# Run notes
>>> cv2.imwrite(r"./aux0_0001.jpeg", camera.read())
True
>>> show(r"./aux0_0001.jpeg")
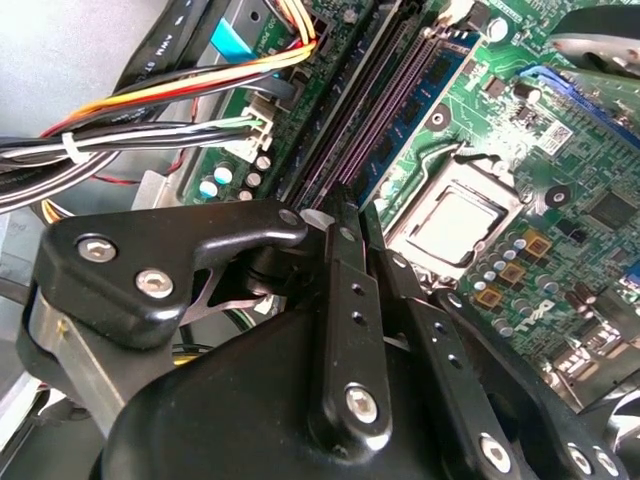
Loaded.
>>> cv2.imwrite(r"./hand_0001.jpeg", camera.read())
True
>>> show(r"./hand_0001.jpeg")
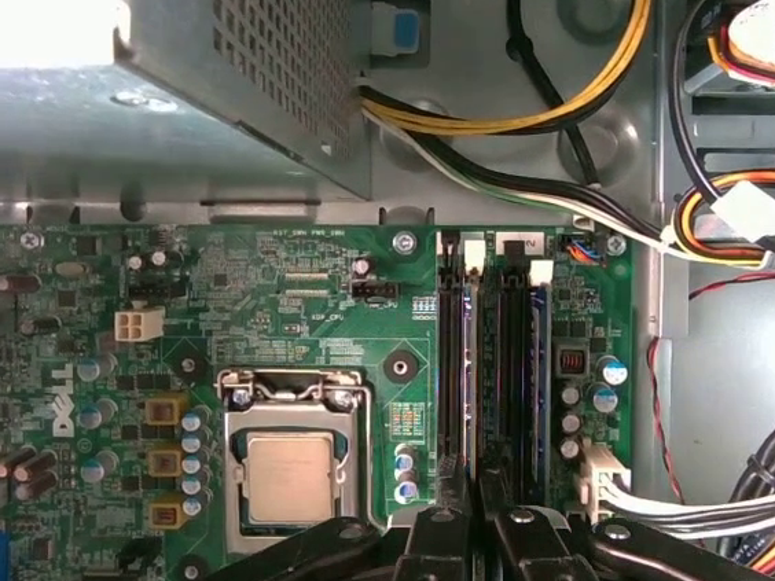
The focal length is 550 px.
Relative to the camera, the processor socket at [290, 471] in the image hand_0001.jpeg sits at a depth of 186 mm.
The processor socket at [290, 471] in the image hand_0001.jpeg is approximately 31 mm in width.
